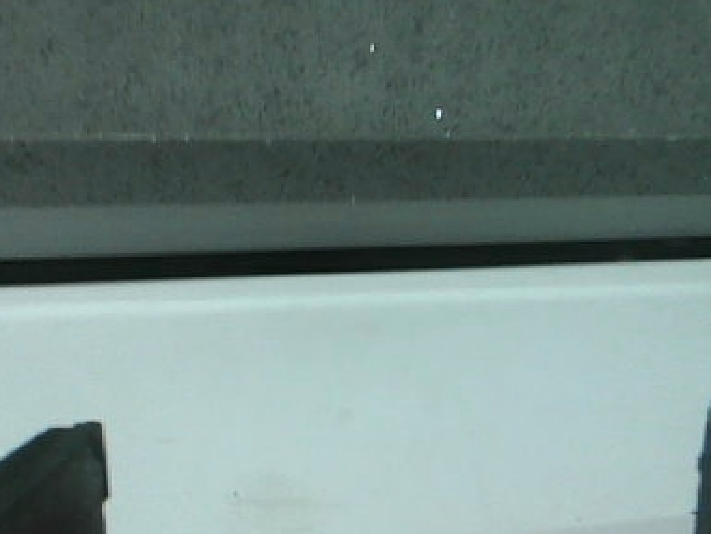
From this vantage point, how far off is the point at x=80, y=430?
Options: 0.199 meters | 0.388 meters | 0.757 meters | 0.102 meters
0.102 meters
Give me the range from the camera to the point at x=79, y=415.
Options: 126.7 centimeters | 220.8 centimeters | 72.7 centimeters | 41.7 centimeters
41.7 centimeters
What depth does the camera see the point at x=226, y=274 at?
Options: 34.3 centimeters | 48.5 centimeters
48.5 centimeters
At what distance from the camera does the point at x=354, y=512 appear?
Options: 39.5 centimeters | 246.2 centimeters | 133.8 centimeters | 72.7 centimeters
39.5 centimeters
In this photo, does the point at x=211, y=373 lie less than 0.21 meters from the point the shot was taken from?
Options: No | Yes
No
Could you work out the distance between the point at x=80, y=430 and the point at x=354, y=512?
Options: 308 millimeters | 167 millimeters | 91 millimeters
308 millimeters
